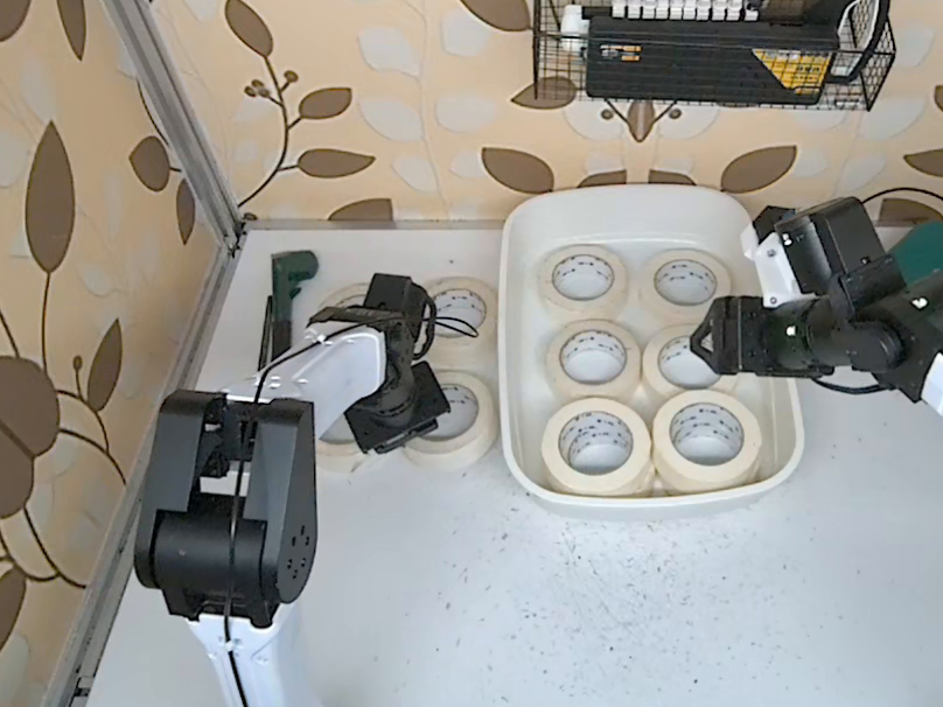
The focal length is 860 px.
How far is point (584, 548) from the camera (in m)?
0.930
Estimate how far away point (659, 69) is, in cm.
87.1
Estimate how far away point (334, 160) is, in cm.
118.2
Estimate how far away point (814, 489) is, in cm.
97.6
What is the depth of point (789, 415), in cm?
93.3
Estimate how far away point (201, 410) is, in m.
0.538
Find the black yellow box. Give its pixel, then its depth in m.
(789, 47), 0.845 m
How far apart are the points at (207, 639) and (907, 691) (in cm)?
64.6
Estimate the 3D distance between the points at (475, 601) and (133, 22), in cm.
76.3
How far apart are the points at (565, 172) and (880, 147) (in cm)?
43.0
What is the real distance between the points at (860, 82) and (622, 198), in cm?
35.7
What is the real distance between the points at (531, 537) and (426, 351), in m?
0.245
